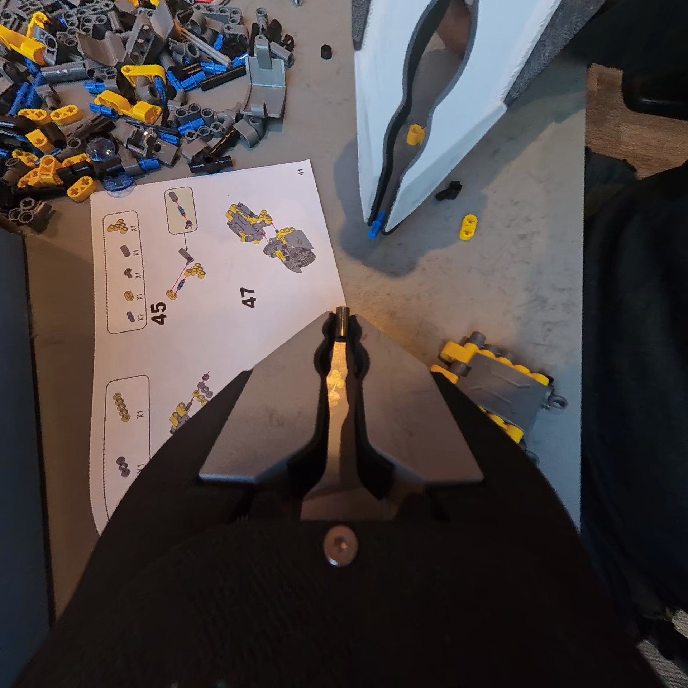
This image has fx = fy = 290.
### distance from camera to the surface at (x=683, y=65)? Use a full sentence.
The image puts the surface at (x=683, y=65) at a depth of 8.3 inches.

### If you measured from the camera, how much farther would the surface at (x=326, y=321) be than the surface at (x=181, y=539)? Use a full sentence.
The difference in camera distance, the surface at (x=326, y=321) minus the surface at (x=181, y=539), is 2.7 inches.

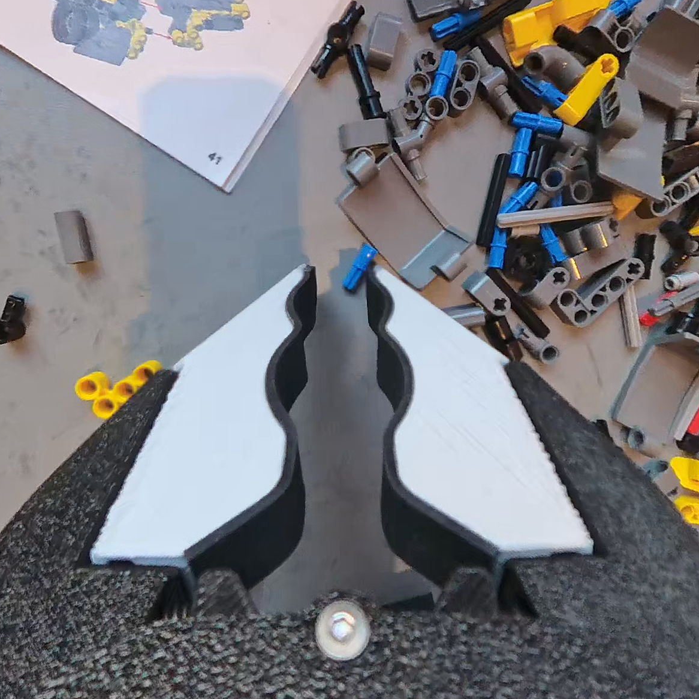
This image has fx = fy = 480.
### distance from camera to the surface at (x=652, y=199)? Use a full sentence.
The image puts the surface at (x=652, y=199) at a depth of 5.9 inches.

